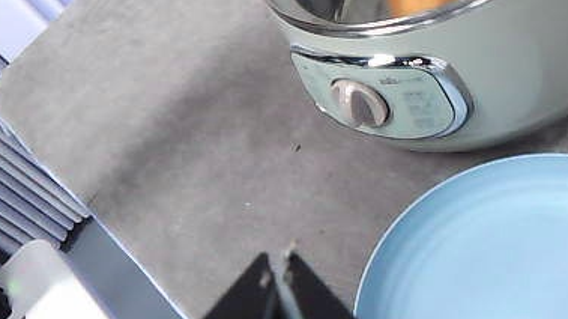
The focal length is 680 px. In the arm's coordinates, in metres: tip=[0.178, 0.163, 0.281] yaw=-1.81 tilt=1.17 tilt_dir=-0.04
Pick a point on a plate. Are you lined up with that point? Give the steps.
Plate: pixel (567, 291)
Where the gripper would land if it went straight down: below the picture
Gap right in the picture: about 0.059 m
Gap up in the picture: about 0.122 m
Picture right, in the arm's axes = (cos(yaw), sin(yaw)) = (cos(-1.81), sin(-1.81)) = (-0.237, -0.972)
Picture up, in the arm's axes = (-sin(yaw), cos(yaw)) = (0.972, -0.237)
Move = gap right * picture right + gap up * picture up = 0.059 * (-0.237, -0.972) + 0.122 * (0.972, -0.237) = (0.105, -0.086) m
New position = tip + move = (0.178, 0.163) + (0.105, -0.086) = (0.283, 0.077) m
Length of the move = sqrt(0.105^2 + (-0.086)^2) = 0.136 m
Lined up (within 0.02 m)? 0.136 >= 0.02, so no
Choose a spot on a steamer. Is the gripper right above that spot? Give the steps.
Steamer: pixel (493, 68)
Where the gripper would land if it went straight down: below the picture
Gap right in the picture: about 0.056 m
Gap up in the picture: about 0.214 m
Picture right, in the arm's axes = (cos(yaw), sin(yaw)) = (cos(-1.81), sin(-1.81)) = (-0.237, -0.972)
Picture up, in the arm's axes = (-sin(yaw), cos(yaw)) = (0.972, -0.237)
Move = gap right * picture right + gap up * picture up = 0.056 * (-0.237, -0.972) + 0.214 * (0.972, -0.237) = (0.195, -0.105) m
New position = tip + move = (0.178, 0.163) + (0.195, -0.105) = (0.373, 0.058) m
Length of the move = sqrt(0.195^2 + (-0.105)^2) = 0.221 m
Lined up (within 0.02 m)? 0.221 >= 0.02, so no
